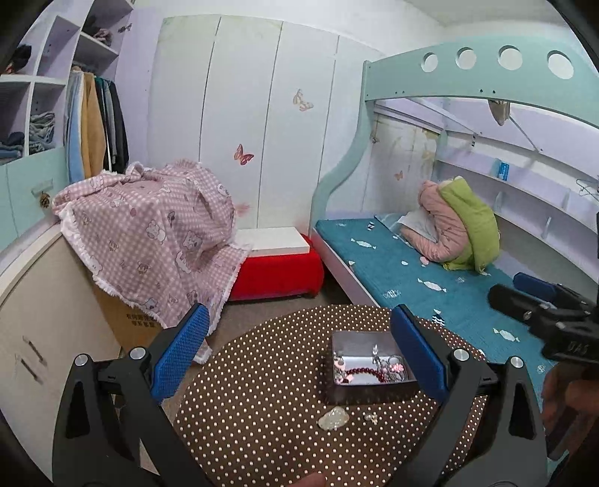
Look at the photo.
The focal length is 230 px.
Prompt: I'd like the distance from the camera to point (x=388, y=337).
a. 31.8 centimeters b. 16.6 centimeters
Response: a.

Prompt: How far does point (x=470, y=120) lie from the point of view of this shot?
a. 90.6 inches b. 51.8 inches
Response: b.

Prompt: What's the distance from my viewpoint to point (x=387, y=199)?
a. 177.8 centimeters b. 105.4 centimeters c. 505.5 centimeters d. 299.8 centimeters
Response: a.

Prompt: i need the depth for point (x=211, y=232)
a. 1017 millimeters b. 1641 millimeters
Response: a.

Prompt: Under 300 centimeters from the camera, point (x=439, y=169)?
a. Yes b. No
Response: a.

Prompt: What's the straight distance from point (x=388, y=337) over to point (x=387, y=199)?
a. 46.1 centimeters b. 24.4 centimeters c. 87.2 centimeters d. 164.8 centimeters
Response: d.

